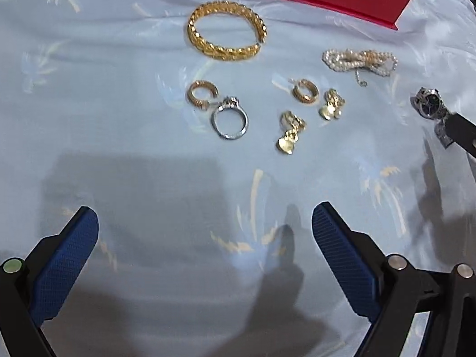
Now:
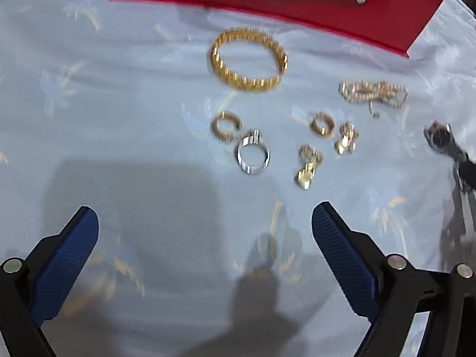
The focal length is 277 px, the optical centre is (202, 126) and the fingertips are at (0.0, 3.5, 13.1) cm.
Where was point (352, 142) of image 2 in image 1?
[338, 109]
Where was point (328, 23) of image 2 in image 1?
out of view
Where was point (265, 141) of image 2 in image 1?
[243, 108]
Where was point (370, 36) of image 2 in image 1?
[355, 8]
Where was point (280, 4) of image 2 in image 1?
out of view
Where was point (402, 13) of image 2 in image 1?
out of view
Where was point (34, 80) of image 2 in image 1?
[15, 63]
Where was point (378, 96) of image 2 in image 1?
[364, 64]
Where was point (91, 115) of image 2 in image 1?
[68, 90]
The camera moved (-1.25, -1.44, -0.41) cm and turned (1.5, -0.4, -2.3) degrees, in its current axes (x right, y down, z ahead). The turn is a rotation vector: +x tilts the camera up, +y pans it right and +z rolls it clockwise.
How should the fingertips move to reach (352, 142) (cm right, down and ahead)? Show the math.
Same point in image 1: (338, 109)
Lens distortion: too large to triangulate
Depth ≈ 17.3 cm
Right of the camera ≈ 10.4 cm
Down from the camera ≈ 1.1 cm
Offset = (right, down, depth) − fingertips = (10.4, 1.1, 17.3) − (0.0, 3.5, 13.1) = (10.4, -2.4, 4.2) cm
Is that point where the fingertips would close? no
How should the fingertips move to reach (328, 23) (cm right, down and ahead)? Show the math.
Same point in image 1: out of view, so can't triangulate
Depth ≈ 23.6 cm
Right of the camera ≈ 12.2 cm
Down from the camera ≈ -10.0 cm
Offset = (right, down, depth) − fingertips = (12.2, -10.0, 23.6) − (0.0, 3.5, 13.1) = (12.2, -13.5, 10.5) cm
Is that point where the fingertips would close? no
